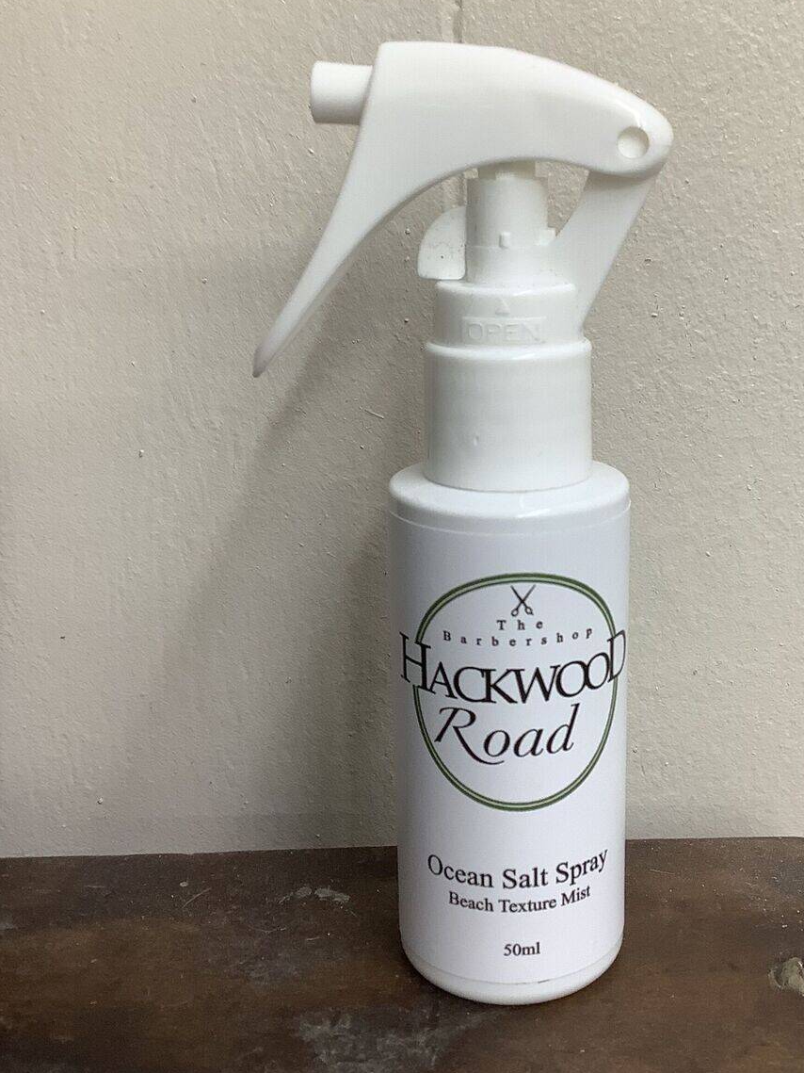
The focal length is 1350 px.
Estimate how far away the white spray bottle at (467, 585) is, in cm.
19.8
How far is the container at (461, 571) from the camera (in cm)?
19.8
